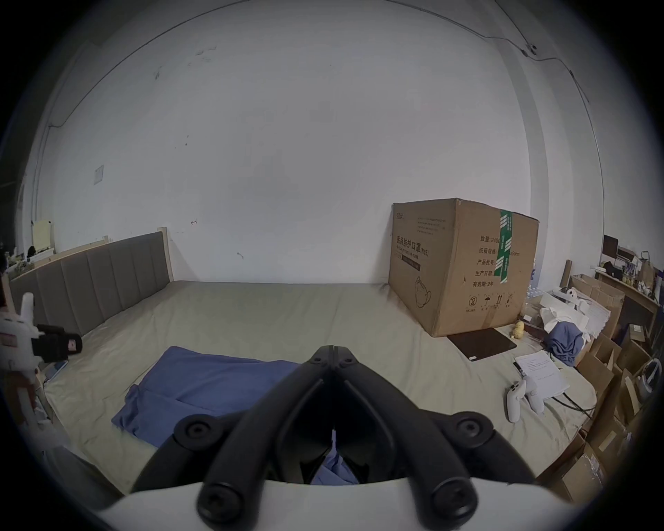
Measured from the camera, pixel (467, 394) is 0.359 meters away.
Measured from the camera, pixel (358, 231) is 1.146 meters away.
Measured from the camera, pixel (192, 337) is 0.563 meters away.
